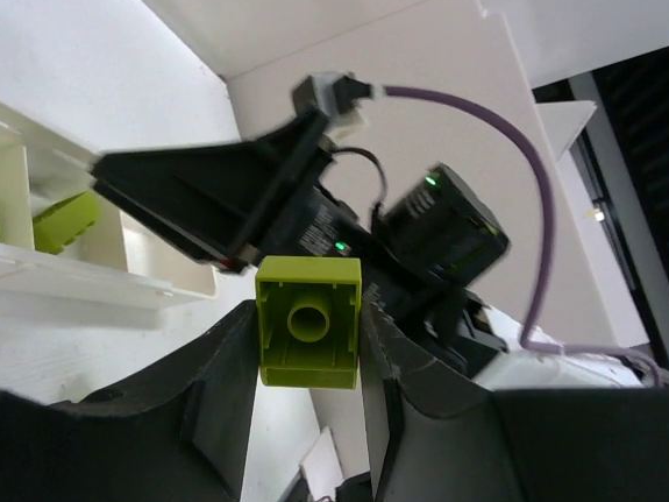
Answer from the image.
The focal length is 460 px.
Report the depth value at the surface at (593, 486). 3.0 cm.
Answer this for the image: the surface at (249, 230) closer to the camera than the surface at (524, 247)? Yes.
Which is further off, the surface at (535, 65) or the surface at (407, 256)? The surface at (535, 65).
Depth to the surface at (659, 16), please. 116.0 cm.
distance camera the surface at (287, 252) 26.7 cm.
Calculate the distance from the surface at (287, 252) to the surface at (535, 65). 121.3 cm.
